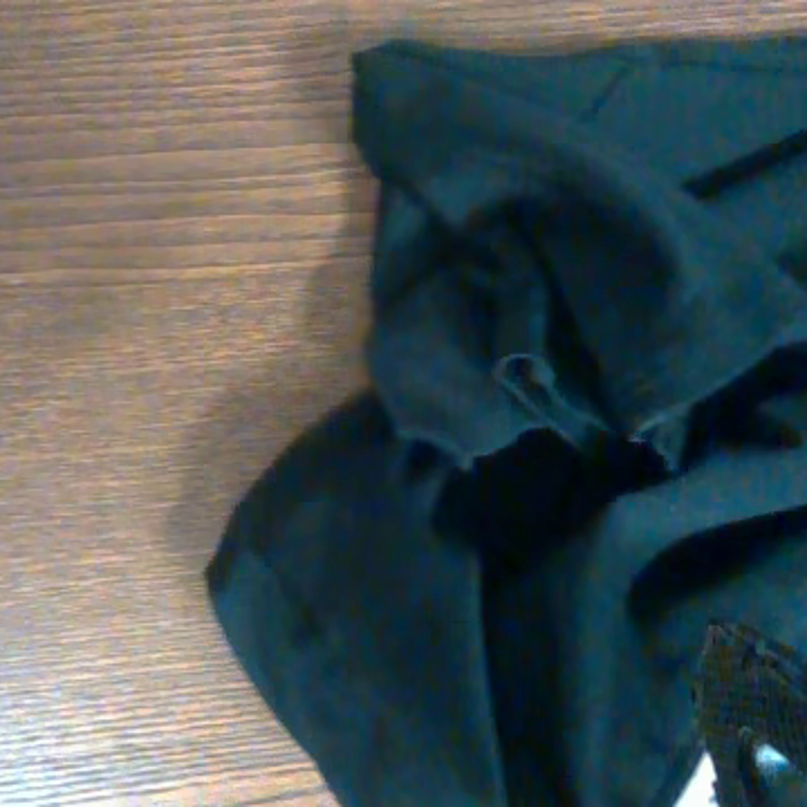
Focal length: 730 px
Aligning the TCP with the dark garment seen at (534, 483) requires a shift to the right.
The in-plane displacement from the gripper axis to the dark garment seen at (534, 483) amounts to 4.5cm to the right and 2.2cm down.
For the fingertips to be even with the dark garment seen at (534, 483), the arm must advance 7.9cm.
